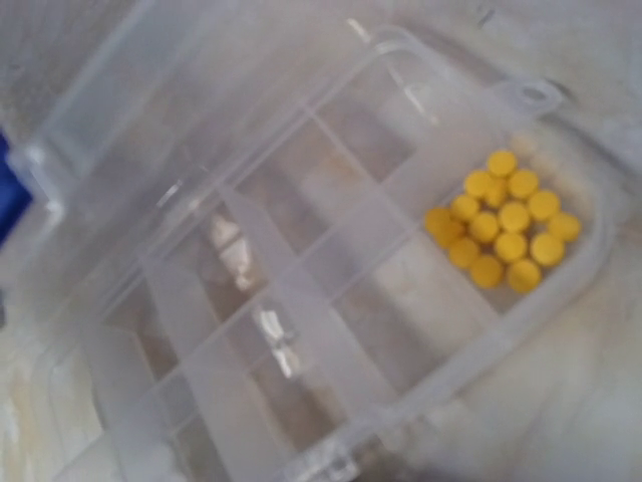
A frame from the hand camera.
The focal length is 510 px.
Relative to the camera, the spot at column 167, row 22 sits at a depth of 170 millimetres.
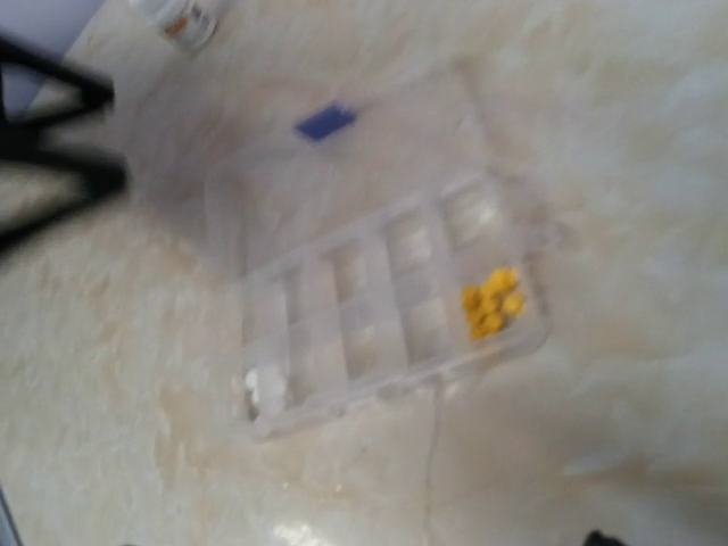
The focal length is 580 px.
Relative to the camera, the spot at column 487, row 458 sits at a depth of 170 millimetres.
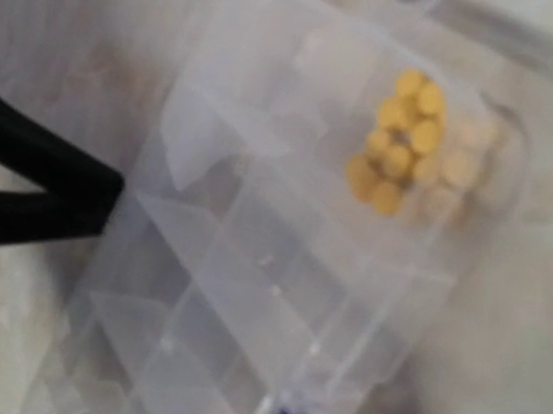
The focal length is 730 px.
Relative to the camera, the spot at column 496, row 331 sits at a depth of 103 millimetres.
